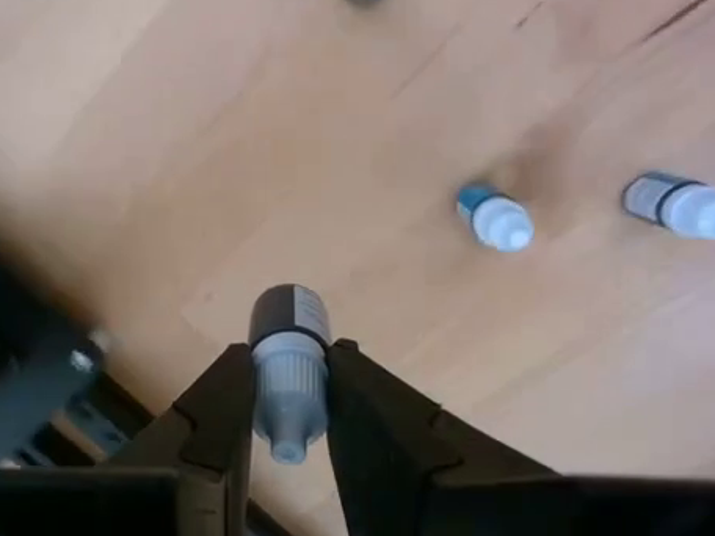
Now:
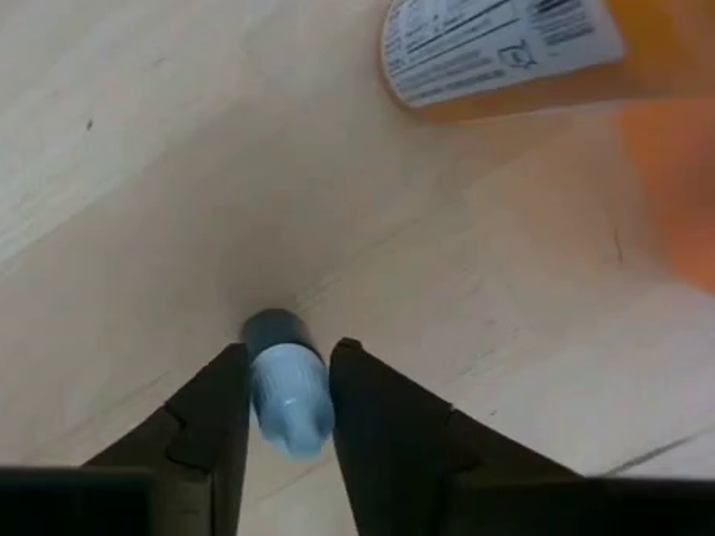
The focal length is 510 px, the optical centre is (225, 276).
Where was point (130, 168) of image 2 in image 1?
out of view
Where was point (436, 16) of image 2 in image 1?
out of view
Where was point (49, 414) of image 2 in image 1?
[231, 79]
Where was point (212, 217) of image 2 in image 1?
out of view
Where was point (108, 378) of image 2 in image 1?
[263, 43]
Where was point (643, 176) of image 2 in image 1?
out of view
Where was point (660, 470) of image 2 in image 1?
[700, 22]
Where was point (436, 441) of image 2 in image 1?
on the gripper
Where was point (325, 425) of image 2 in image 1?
on the gripper
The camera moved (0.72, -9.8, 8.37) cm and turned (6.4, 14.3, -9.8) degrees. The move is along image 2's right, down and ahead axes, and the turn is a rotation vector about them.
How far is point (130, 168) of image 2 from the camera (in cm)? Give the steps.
Match in image 1: out of view, so can't triangulate
Estimated depth: about 11.7 cm
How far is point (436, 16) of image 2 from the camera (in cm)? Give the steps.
Match in image 1: out of view, so can't triangulate
Estimated depth: about 8.9 cm
